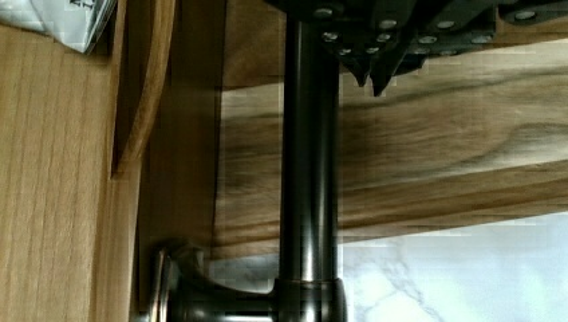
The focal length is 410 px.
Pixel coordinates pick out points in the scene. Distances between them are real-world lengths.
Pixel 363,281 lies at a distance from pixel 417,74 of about 0.115 m.
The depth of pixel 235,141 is 0.225 m.
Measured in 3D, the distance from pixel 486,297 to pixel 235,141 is 0.156 m.
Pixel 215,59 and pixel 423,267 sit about 0.157 m from each other.
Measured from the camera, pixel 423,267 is 0.222 m away.
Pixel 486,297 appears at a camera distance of 0.218 m.
